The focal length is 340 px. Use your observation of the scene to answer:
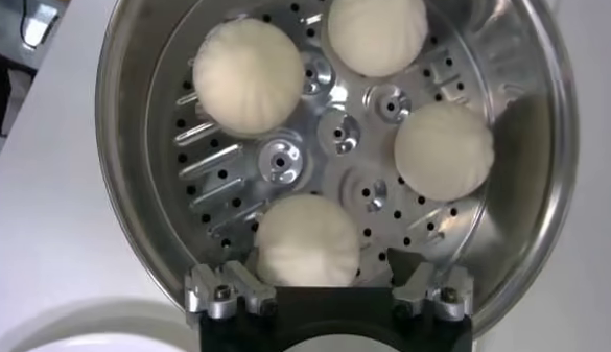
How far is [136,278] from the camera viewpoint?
1.206 feet

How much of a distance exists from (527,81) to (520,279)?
0.476 ft

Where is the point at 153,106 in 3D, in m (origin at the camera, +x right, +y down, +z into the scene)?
(-0.105, -0.048, 0.235)

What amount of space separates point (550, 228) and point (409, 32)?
0.164 meters

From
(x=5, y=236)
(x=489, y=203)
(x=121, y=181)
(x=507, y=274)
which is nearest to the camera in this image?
(x=121, y=181)

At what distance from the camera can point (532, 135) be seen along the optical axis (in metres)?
0.254

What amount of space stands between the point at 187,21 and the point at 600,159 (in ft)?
1.542

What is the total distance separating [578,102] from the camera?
23.1 cm

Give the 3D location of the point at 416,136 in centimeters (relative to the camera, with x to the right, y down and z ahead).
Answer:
(8.3, -3.0, 25.7)

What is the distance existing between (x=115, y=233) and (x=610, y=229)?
61.5 centimetres

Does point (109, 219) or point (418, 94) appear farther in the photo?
point (109, 219)

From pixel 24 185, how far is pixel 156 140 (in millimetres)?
223

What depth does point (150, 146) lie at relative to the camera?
0.235 meters

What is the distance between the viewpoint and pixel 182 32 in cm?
24.6

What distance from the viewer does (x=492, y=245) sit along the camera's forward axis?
0.851 feet

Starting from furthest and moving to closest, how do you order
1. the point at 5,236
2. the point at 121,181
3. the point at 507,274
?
the point at 5,236 → the point at 507,274 → the point at 121,181

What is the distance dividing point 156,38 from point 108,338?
0.957 feet

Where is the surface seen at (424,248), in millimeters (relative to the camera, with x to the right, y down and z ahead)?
(98, 59, 281)

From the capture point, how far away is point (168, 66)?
24.3 cm

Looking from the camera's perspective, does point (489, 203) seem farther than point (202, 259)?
Yes

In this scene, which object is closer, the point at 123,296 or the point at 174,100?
the point at 174,100

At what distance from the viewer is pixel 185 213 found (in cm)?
24.2

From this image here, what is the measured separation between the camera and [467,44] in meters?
0.294
